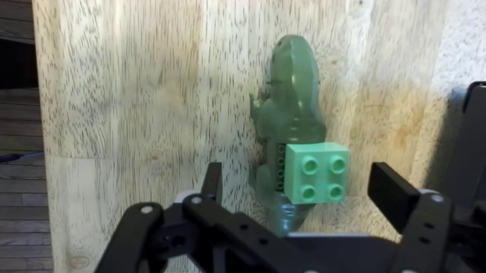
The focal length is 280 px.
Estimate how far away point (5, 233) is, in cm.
112.6
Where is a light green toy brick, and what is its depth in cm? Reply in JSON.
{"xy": [319, 174], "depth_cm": 15.5}
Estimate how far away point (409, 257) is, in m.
0.075
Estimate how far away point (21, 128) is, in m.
1.036
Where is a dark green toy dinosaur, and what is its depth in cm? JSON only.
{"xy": [296, 98], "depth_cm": 16.6}
